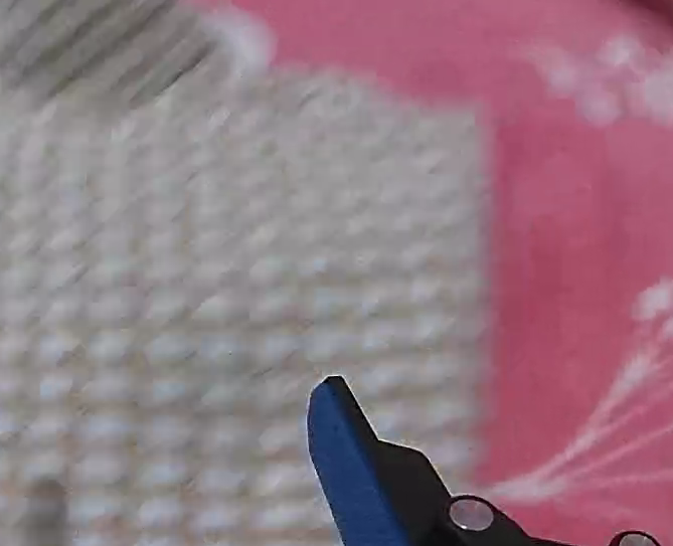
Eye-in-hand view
Camera distance of the surface at 276,474?
12.8cm
how far apart the surface at 350,290 and the surface at 367,349
1.6cm
Answer this for the image: the surface at 504,330 closer to the camera than the surface at 557,220? (yes/no)
yes
